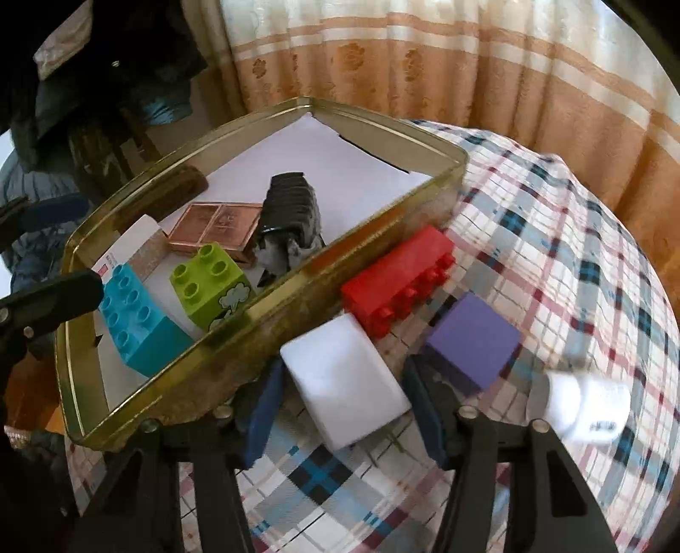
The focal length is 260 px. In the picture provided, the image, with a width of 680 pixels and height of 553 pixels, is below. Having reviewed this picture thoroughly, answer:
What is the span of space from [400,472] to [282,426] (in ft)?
0.197

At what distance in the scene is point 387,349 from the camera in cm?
13.1

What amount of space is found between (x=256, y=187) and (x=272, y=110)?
0.324ft

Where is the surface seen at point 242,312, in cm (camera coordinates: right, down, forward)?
(-3.6, 0.7, 8.7)

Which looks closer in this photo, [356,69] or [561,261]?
[561,261]

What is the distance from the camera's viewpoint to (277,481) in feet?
0.319

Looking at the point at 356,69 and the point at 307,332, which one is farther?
the point at 356,69

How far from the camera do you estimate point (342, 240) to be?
10.1cm

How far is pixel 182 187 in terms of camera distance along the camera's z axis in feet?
0.606

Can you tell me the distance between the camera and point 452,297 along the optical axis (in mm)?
144

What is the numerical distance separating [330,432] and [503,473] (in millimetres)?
89

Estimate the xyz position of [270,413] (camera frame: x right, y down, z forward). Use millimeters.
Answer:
(-28, 47, 92)

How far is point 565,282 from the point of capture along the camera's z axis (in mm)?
137

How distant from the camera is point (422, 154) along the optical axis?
0.573ft

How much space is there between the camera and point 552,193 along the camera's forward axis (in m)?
0.180

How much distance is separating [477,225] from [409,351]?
0.112m

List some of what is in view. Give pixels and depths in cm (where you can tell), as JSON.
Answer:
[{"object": "gold tin tray", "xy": [366, 238], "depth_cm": 11.1}, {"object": "white bottle", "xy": [589, 409]}, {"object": "red brick", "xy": [398, 281], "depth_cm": 11.6}, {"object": "white block", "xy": [344, 383], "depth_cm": 10.2}, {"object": "purple block", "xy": [474, 340], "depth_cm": 10.8}]

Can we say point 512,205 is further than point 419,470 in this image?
Yes
